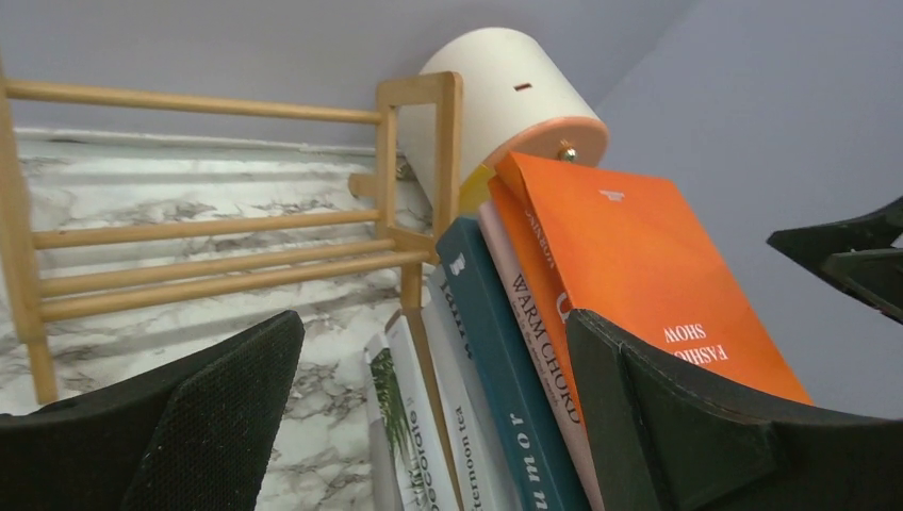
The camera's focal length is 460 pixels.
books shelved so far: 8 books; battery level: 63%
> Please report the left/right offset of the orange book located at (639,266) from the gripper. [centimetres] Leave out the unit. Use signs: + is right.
13.0
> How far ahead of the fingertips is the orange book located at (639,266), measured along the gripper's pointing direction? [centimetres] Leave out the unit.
11.0
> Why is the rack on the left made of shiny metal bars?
It isn't metal; the rack looks like it's made of light brown wood.
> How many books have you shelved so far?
8 books.
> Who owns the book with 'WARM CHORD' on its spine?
I can't tell who owns it from the photo.
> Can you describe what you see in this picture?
My dark gripper jaws are in front of a row of leaning books, with a wooden rack on a marbled surface to the left and a white cylindrical object behind the books.
